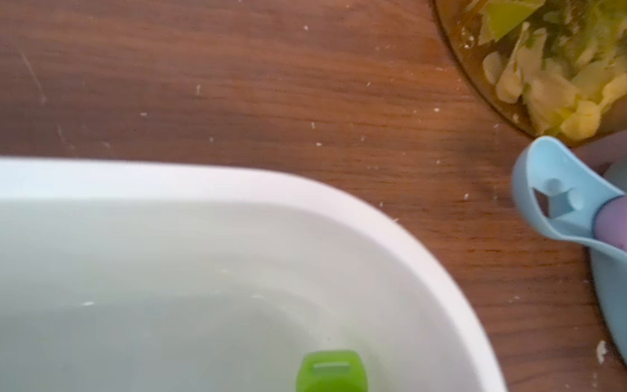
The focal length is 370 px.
> Please report the distance between the lens and pixel (404,53). A rough figure will do.
170 mm
> Need depth of pixel (478,128) from the camera. A rough figure will do.
175 mm
> What is the depth value of pixel (365,98)? A rough figure will do.
157 mm
> What's the camera's distance to pixel (101,134)? A rough figure will do.
120 mm
> Which object lies further away from the lens, pixel (569,267) or pixel (581,62)?
Pixel (569,267)
> Distance from pixel (478,128) to pixel (365,98)? A rough figure will do.
61 mm
> what depth is pixel (356,91) at
A rough figure will do.
156 mm
